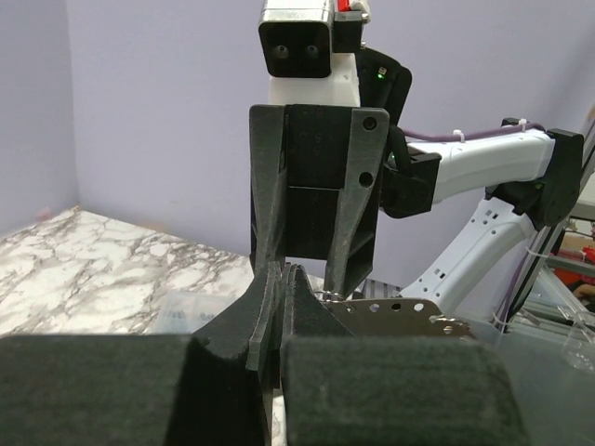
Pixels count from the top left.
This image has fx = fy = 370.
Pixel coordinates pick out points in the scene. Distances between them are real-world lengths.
Q1. How far are the point at (521, 284) and the point at (187, 253) from each other?
A1. 71.0cm.

Q2. Quick one: depth of the point at (296, 167)?
A2. 23.1cm.

Q3. What distance is the point at (450, 379) from the camera at?
A3. 3.1cm.

Q4. Could you check which is nearer to the camera, the point at (521, 284) or the point at (564, 160)?
A4. The point at (564, 160).

Q5. How far does the point at (571, 314) lie from the point of view of this shot?
A5. 89.1cm.

Q6. Checking: how far is the point at (12, 203) from my camera right now?
A6. 74.1cm.

Q7. What is the depth value of the point at (187, 253)?
A7. 81.3cm.

